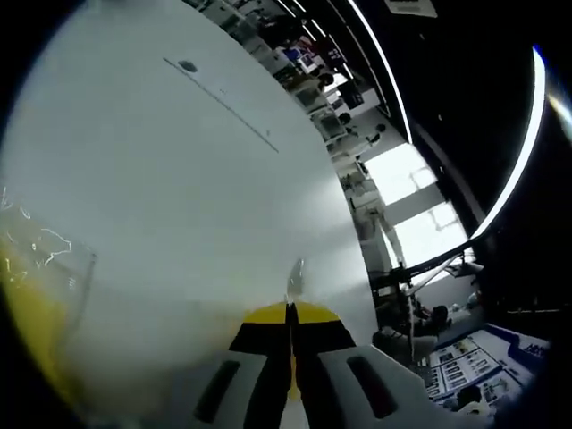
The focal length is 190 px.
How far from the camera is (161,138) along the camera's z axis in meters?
0.15

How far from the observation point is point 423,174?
4.32 m

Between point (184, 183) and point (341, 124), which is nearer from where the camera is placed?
point (184, 183)

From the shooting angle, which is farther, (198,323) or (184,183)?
(184,183)

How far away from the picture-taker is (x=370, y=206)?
4716 millimetres

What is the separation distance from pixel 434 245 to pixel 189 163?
506.5cm

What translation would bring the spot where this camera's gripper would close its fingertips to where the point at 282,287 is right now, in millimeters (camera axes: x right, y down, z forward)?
(-6, 38, 94)

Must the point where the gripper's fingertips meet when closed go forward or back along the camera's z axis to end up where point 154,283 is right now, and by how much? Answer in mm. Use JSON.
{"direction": "back", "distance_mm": 23}

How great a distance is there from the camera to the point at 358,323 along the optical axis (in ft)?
1.21

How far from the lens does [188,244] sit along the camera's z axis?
140 millimetres

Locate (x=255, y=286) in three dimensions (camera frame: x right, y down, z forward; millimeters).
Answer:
(-35, 74, 183)

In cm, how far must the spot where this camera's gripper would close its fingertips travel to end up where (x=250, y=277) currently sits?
7.1

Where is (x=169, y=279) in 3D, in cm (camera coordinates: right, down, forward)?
(-8.8, 4.8, 11.3)

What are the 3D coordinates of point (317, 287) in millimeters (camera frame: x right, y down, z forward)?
(45, 116, 284)

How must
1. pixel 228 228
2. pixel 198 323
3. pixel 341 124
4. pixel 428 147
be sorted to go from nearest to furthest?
pixel 198 323 < pixel 228 228 < pixel 341 124 < pixel 428 147

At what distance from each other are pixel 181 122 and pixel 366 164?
5990 millimetres

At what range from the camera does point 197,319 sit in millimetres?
116

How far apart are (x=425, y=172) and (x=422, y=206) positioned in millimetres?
1104

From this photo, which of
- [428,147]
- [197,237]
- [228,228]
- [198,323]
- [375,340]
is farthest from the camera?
[428,147]

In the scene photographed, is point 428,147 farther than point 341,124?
Yes

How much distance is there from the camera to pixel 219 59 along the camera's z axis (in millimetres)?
329

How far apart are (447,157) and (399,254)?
8.637ft

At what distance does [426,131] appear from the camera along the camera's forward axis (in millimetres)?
3572

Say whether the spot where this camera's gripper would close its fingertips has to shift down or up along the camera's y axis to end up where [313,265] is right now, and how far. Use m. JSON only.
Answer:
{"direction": "down", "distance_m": 0.034}

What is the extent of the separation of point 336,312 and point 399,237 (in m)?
4.75

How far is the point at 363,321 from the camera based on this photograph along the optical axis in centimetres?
39.9

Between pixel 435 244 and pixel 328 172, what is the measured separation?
14.956 ft
